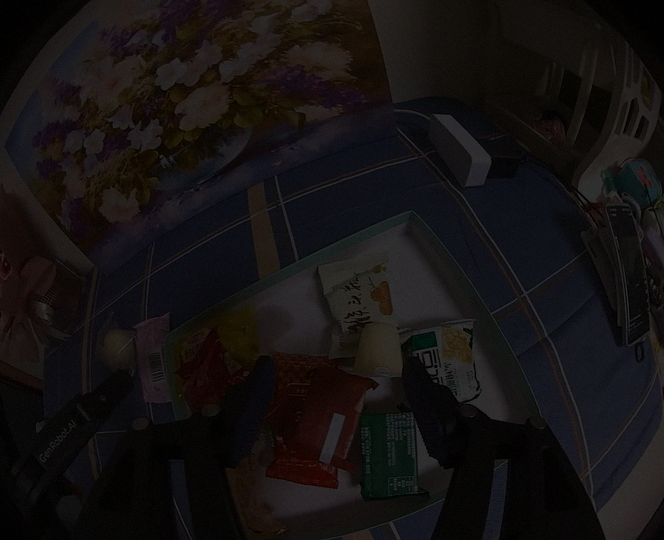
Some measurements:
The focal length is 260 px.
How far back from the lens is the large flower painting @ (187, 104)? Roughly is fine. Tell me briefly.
The large flower painting @ (187, 104) lies at roughly 0.21m from the camera.
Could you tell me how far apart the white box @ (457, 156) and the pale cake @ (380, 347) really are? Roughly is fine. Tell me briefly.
The white box @ (457, 156) and the pale cake @ (380, 347) sit about 0.24m from each other.
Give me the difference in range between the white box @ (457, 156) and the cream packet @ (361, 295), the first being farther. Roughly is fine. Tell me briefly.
The difference in camera distance, the white box @ (457, 156) minus the cream packet @ (361, 295), is 0.04m.
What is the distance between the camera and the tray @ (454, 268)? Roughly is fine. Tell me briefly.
From where the picture was taken, the tray @ (454, 268) is about 0.20m away.
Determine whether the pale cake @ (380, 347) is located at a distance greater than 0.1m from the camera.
Yep
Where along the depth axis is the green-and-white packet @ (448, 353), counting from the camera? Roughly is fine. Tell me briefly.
Relative to the camera, the green-and-white packet @ (448, 353) sits at a depth of 0.17m.
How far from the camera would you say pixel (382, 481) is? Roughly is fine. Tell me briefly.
Along the camera's viewing axis, pixel (382, 481) is 0.14m out.
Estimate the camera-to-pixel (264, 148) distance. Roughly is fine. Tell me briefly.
The camera sees pixel (264, 148) at a depth of 0.30m.
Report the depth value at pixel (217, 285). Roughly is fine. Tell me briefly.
The distance between the lens and pixel (217, 285) is 0.28m.
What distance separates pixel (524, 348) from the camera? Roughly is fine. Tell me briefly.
Along the camera's viewing axis, pixel (524, 348) is 0.18m out.
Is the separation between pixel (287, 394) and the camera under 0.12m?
Nope
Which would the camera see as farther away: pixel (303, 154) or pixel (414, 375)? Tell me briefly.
For pixel (303, 154) versus pixel (414, 375), the deeper object is pixel (303, 154).
